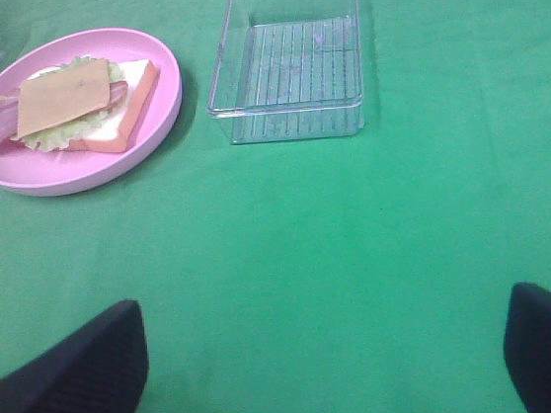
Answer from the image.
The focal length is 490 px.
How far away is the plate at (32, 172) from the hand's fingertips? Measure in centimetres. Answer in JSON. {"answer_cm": 41.7}
